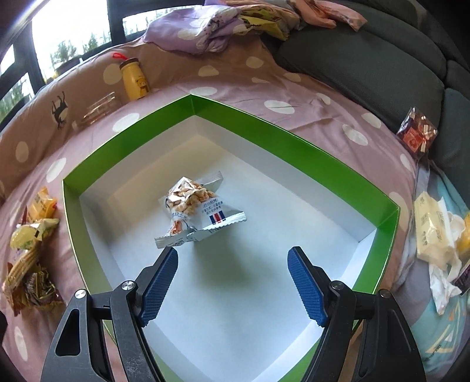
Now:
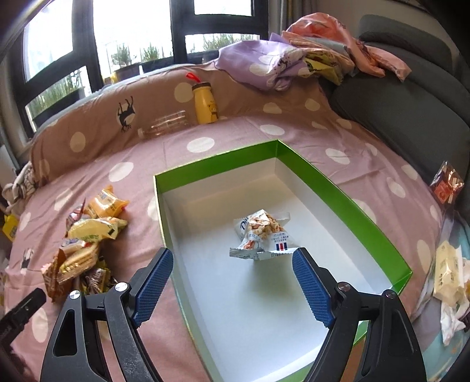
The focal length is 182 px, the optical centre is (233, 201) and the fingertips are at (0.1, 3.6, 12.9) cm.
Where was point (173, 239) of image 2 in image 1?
[93, 238]
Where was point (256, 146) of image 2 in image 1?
[167, 106]
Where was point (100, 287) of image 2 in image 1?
[35, 292]
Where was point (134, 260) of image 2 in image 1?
[64, 257]
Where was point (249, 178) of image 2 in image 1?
[171, 146]
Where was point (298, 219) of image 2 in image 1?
[234, 177]
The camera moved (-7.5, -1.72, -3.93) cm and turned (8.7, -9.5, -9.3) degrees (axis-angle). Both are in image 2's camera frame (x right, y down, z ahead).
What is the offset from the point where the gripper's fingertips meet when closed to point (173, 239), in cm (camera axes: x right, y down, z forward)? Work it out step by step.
In image 1: (93, 238)
Lens distortion: too large to triangulate
Depth ≈ 23.1 cm
Right of the camera ≈ -8.1 cm
Down from the camera ≈ 5.2 cm
Offset = (right, down, depth) - fingertips = (-8.1, 5.2, 23.1) - (0.1, 3.6, 12.9) = (-8.2, 1.6, 10.2) cm
Would closing now pinch that exact spot? no
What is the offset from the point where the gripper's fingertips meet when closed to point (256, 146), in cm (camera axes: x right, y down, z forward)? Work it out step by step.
In image 1: (167, 106)
Lens distortion: too large to triangulate
Depth ≈ 27.9 cm
Right of the camera ≈ 3.7 cm
Down from the camera ≈ -8.7 cm
Offset = (right, down, depth) - fingertips = (3.7, -8.7, 27.9) - (0.1, 3.6, 12.9) = (3.6, -12.3, 15.0) cm
Would closing now pinch that exact spot? no
